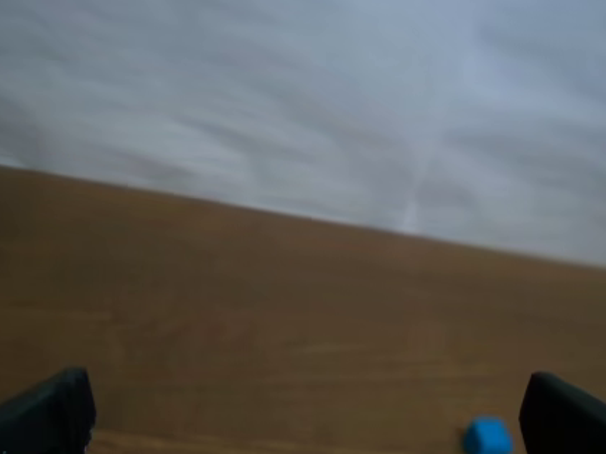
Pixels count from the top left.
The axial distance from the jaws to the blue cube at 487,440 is 19.9 centimetres.
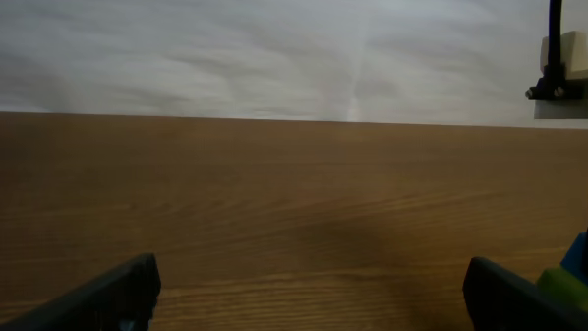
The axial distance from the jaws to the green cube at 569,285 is 8.6 centimetres.
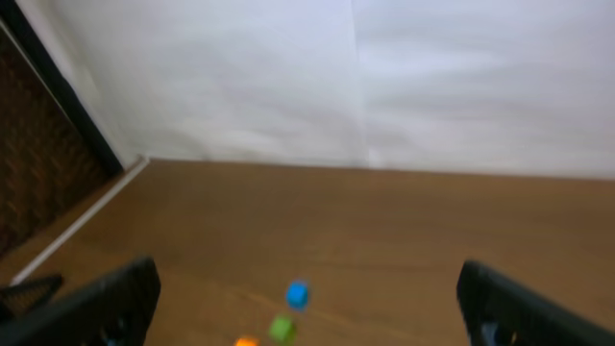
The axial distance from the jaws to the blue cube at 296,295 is 27.6 centimetres.
